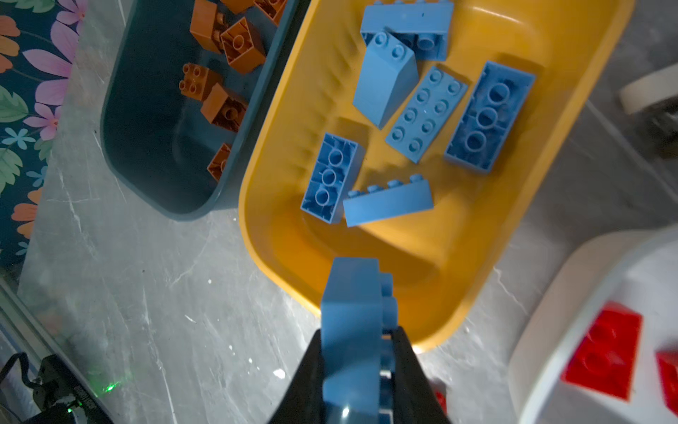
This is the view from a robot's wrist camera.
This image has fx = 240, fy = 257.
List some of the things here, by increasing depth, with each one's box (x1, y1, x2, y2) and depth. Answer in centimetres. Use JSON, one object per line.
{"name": "red toy brick", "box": [561, 302, 642, 401], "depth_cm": 14.2}
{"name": "yellow plastic bin", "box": [239, 0, 634, 351], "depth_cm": 18.6}
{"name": "orange toy brick", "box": [221, 17, 266, 75], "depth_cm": 22.2}
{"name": "orange toy brick", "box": [201, 84, 248, 132], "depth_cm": 22.3}
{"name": "orange toy brick", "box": [190, 0, 226, 53], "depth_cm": 22.5}
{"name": "orange toy brick", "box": [207, 143, 231, 182], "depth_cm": 23.3}
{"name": "orange toy brick", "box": [179, 63, 224, 101], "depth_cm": 24.0}
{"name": "dark teal plastic bin", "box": [101, 0, 310, 220], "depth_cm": 25.7}

